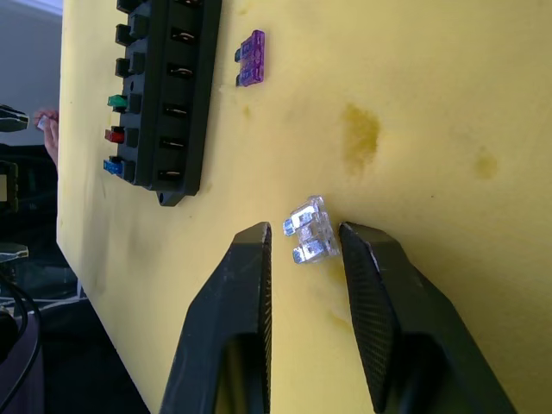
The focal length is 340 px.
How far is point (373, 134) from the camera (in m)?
0.091
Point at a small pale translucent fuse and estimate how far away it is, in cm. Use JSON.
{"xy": [309, 223], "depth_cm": 10.3}
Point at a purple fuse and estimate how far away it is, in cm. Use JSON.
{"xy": [250, 55], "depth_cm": 12.9}
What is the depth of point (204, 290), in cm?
6.8
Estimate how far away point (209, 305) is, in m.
0.064
